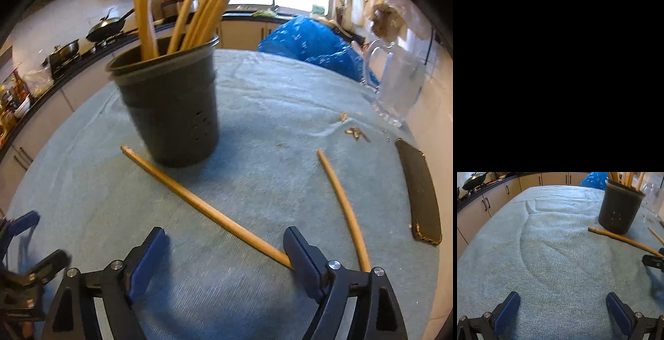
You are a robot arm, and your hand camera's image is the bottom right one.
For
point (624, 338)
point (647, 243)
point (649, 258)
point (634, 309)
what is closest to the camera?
point (624, 338)

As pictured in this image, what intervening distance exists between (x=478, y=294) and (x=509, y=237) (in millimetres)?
118

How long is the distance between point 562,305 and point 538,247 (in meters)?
0.094

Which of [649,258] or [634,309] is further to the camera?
[649,258]

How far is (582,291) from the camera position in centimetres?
11.5

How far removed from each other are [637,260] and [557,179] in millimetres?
1438

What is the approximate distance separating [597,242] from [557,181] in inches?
54.93

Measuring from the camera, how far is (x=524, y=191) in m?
0.389

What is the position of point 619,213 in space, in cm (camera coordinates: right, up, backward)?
(10.5, 7.8, -15.2)

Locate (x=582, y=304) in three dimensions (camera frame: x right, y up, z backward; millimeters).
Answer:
(25, -53, -104)

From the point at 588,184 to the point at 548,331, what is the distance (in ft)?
2.552

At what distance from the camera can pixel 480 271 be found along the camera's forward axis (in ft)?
0.427

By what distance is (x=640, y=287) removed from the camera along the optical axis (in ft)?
0.361

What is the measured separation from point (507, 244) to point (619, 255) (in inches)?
7.58

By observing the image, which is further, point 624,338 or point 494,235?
point 494,235

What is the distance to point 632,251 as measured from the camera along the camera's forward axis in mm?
153

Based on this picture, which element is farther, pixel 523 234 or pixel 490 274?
pixel 523 234

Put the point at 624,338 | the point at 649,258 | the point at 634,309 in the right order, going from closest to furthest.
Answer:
the point at 624,338 < the point at 634,309 < the point at 649,258

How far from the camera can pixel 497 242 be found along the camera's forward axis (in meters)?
0.171

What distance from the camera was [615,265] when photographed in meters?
0.136

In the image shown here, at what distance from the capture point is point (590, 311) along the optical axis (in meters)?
0.097

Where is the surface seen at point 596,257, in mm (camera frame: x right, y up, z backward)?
(53, -2, -145)

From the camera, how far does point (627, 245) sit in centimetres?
16.4
